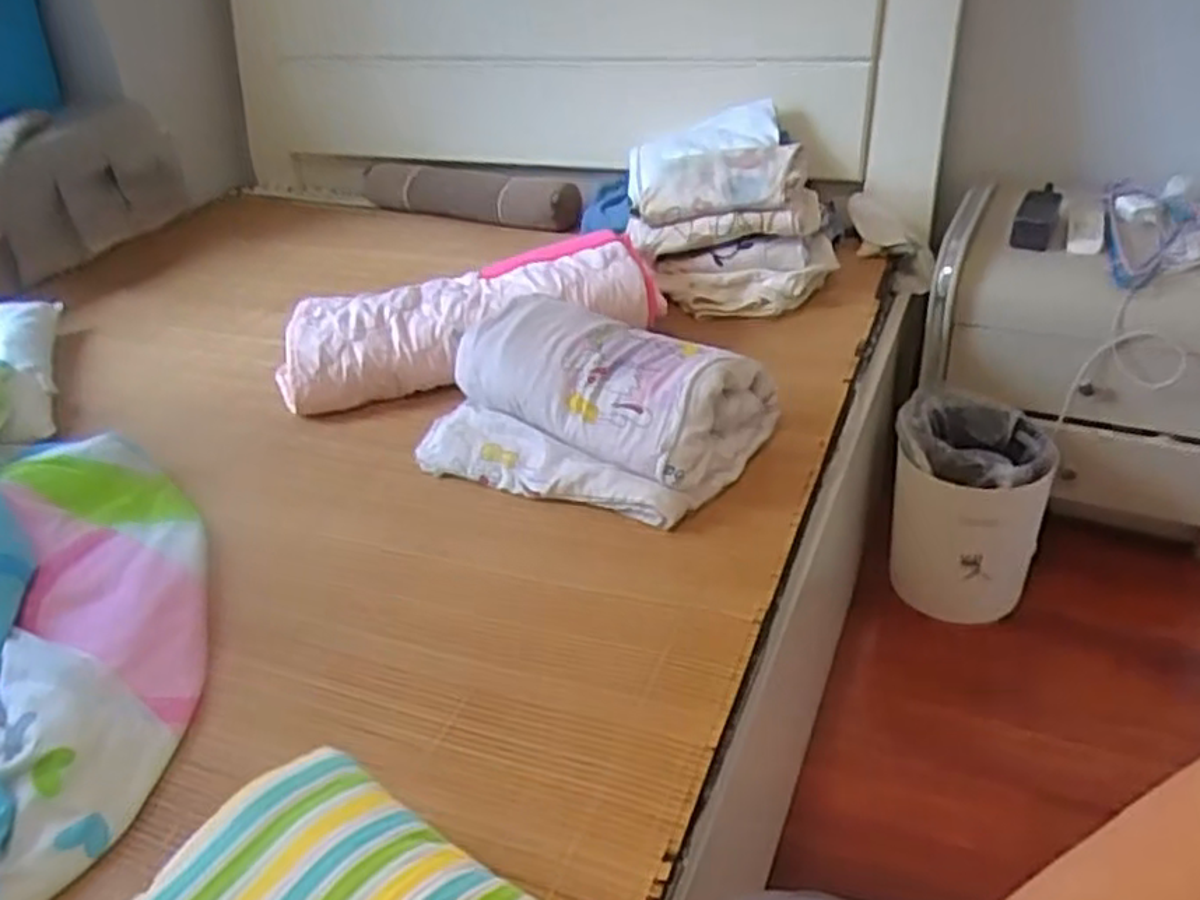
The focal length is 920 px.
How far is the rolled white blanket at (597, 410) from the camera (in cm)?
107.2
